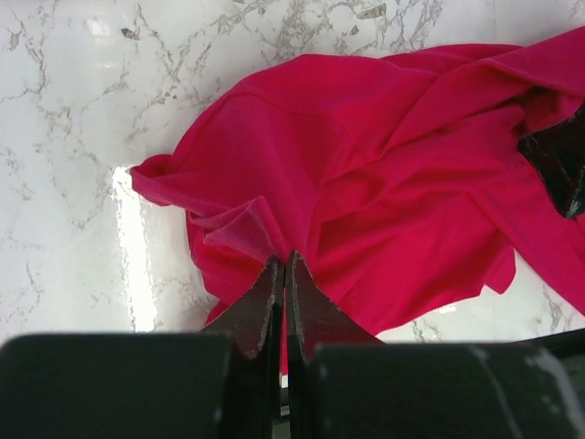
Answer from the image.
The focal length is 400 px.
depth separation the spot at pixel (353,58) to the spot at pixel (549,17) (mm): 66
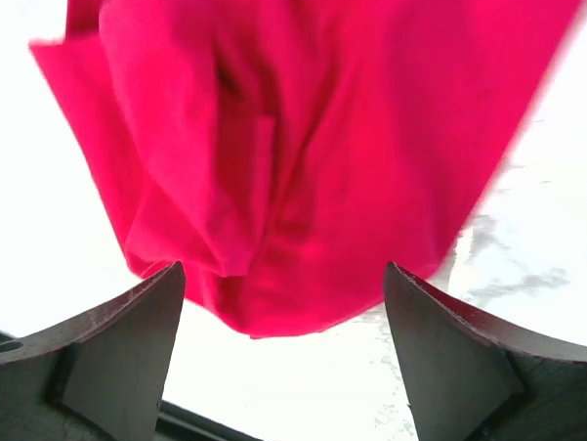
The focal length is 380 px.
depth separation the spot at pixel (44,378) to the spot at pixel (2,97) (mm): 259
